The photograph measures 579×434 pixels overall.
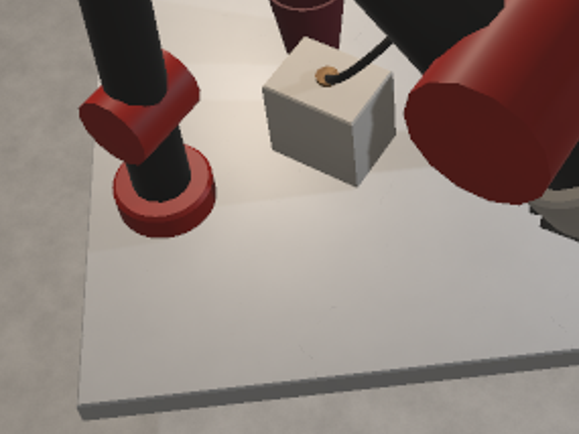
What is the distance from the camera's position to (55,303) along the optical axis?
2.261 meters

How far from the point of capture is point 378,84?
114.8 centimetres

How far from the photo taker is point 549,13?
52.6 centimetres

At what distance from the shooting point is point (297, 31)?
1.255m

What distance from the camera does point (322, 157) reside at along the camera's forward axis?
3.923 ft

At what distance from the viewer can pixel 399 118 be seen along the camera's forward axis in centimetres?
125.2

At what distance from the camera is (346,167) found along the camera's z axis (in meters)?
1.184

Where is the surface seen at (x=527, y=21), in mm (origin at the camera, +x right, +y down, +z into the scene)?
(105, -86, 525)

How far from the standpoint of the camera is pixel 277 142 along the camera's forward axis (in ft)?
4.015

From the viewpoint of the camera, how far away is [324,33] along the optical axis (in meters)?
1.262
